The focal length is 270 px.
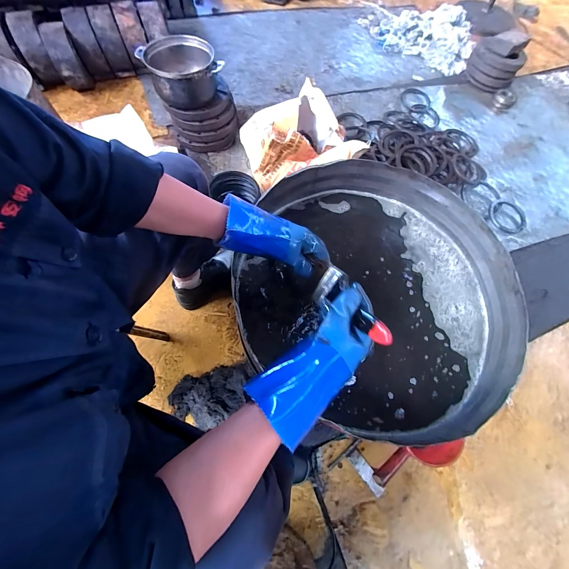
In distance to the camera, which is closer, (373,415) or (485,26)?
(373,415)

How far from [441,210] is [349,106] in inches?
29.71

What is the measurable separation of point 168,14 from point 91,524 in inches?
73.03

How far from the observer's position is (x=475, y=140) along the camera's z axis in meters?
1.12

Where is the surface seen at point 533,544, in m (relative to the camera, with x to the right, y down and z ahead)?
(0.611, 0.637, 0.650)

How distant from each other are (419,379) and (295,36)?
1603mm

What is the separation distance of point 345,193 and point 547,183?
0.98 metres

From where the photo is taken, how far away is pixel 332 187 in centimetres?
63.7

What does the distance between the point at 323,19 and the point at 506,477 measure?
1976 mm

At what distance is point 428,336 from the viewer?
539 mm

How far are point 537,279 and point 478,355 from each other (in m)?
0.65

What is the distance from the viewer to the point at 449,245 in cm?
61.8

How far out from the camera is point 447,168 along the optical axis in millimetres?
971

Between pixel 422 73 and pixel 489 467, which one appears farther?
pixel 422 73

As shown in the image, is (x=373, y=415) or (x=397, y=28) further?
(x=397, y=28)

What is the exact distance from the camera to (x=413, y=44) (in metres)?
1.27

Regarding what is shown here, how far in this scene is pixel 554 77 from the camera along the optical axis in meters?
1.33

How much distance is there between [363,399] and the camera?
49.1 centimetres

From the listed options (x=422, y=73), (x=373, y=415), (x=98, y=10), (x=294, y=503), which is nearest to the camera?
(x=373, y=415)

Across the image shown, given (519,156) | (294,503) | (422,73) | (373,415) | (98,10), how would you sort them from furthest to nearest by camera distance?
(422,73) → (519,156) → (98,10) → (294,503) → (373,415)

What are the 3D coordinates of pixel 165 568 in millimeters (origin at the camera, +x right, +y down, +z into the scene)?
(-92, 220, 206)

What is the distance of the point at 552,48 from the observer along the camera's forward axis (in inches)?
53.84

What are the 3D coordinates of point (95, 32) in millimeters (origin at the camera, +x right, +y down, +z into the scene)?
(-676, -900, 948)
